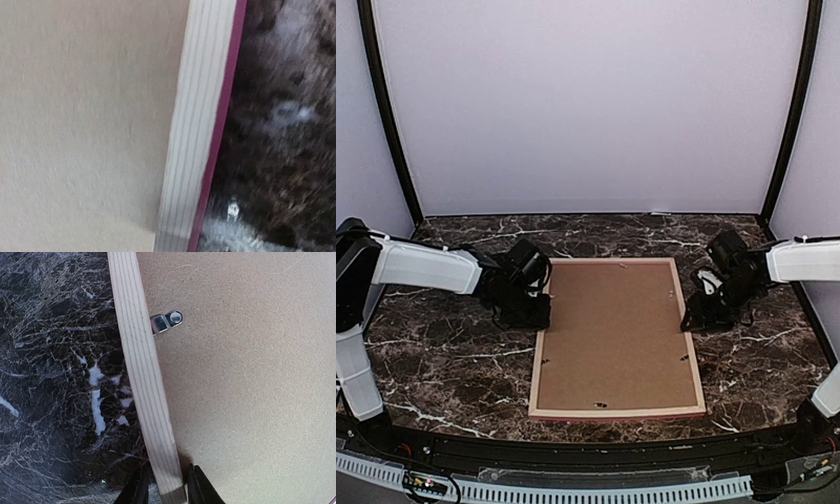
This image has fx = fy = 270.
Depth estimate for the bench seen at (327,101), please. Reply in plain English.
Close to 84 mm.
Depth estimate for point (231,135), please. Reply in plain English.
Close to 101 mm.
Depth estimate for point (86,125), please. Reply in plain English.
Close to 119 mm.
Depth estimate for the rail seen at (193,125), please. Reply in plain English.
Close to 92 mm.
Depth estimate for point (72,95), please. Reply in plain English.
Close to 119 mm.
Depth estimate for point (196,77), please. Reply in plain English.
Close to 88 mm.
